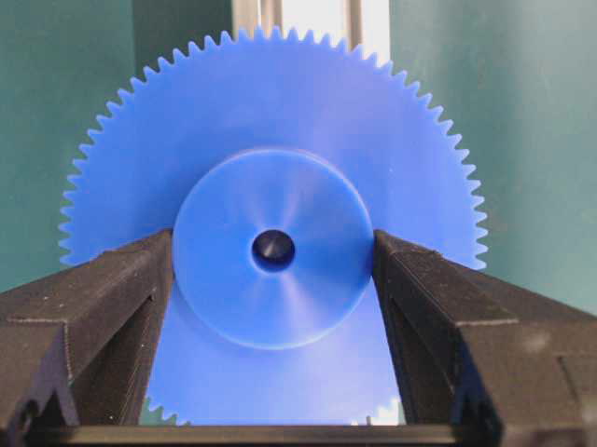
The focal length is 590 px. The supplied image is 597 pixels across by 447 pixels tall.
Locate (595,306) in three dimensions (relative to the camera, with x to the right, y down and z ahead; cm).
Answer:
(12.7, 3.6, 24.3)

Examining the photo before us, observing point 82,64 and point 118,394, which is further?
point 82,64

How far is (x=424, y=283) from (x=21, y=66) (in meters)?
0.175

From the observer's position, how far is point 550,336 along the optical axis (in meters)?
0.091

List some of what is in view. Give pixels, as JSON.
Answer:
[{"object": "large gear", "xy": [271, 242]}]

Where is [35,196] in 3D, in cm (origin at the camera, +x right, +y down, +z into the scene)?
(-9.6, -0.9, 22.6)

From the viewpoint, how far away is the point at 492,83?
24.7 cm

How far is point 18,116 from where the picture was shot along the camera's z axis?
22.2cm

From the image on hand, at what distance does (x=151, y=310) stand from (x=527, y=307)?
8.6cm

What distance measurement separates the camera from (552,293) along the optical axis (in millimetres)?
244

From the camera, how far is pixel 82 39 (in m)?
0.216

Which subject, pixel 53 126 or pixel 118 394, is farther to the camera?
pixel 53 126

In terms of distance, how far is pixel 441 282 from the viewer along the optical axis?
117mm

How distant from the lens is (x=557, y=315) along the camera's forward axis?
99 mm

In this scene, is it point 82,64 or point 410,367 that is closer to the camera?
point 410,367

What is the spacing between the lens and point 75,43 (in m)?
0.217
